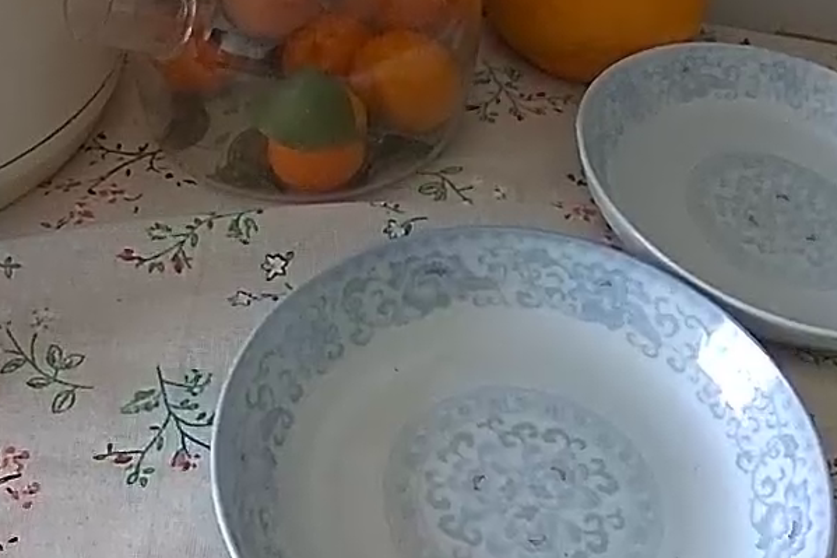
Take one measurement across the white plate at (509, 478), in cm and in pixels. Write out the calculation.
Real size ≈ 17.2 cm
Edges: (215, 428), (829, 551)
Apparent size = sqrt((829 - 215)^2 + (551 - 428)^2) = 626 px
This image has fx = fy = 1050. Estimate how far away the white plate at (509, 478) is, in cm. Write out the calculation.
Depth = focal length * real size / apparent size = 1050 * 17.2 / 626 = 28.8 cm
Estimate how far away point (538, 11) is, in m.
0.423
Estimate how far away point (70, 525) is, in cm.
27.7
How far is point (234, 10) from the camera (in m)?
0.330
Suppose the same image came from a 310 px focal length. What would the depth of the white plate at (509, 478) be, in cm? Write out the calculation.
Depth = focal length * real size / apparent size = 310 * 17.2 / 626 = 8.5 cm
